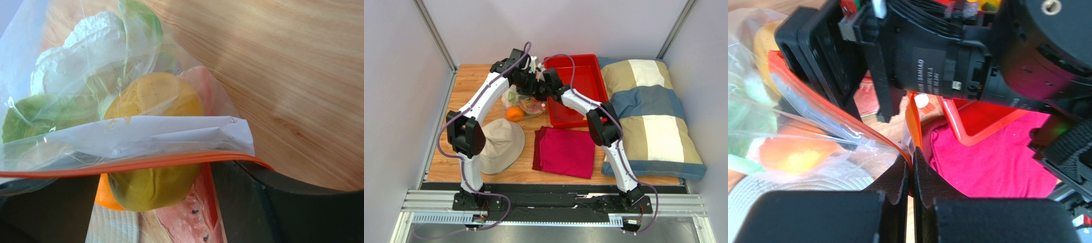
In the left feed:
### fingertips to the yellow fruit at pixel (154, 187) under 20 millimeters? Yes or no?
No.

